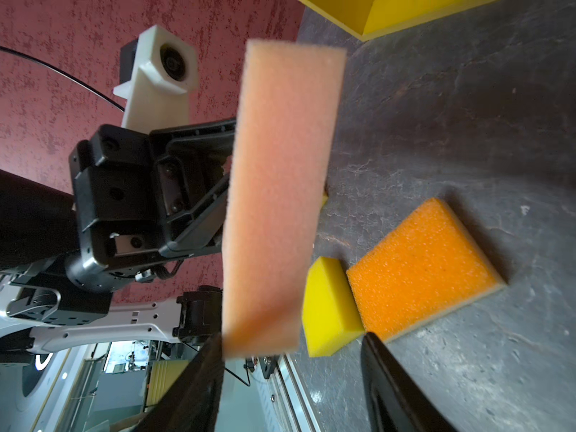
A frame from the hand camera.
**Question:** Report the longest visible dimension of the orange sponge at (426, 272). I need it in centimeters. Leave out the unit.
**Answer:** 11.5

